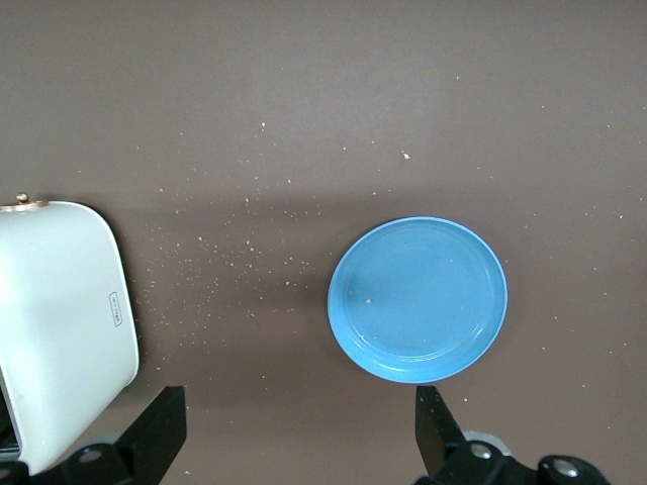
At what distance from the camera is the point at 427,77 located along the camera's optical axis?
0.40 metres

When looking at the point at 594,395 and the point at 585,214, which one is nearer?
the point at 585,214

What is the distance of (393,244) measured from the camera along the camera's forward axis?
433 millimetres

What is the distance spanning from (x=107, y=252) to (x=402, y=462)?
0.45 metres

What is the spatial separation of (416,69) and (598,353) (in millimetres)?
401

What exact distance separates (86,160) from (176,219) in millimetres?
114

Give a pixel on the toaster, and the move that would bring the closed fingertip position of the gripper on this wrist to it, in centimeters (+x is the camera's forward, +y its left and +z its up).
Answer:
(62, 322), offset (17.3, 22.0, -0.4)

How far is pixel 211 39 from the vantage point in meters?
0.39

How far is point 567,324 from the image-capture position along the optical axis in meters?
0.47

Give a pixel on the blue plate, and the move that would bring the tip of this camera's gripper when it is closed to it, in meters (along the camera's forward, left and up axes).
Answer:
(418,299), offset (0.288, -0.116, 0.001)

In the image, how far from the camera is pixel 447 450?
11.3 centimetres

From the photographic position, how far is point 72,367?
347mm

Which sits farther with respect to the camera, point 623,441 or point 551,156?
point 623,441

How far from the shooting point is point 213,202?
43.4 cm

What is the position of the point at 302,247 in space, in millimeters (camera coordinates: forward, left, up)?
(445, 27, 0)

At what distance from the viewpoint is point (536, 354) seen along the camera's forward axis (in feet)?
1.56

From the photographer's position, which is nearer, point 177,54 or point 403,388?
point 177,54

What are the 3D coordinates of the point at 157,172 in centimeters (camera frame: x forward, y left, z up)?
(42.6, 18.5, 8.1)

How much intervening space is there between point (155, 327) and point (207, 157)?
21.6 centimetres
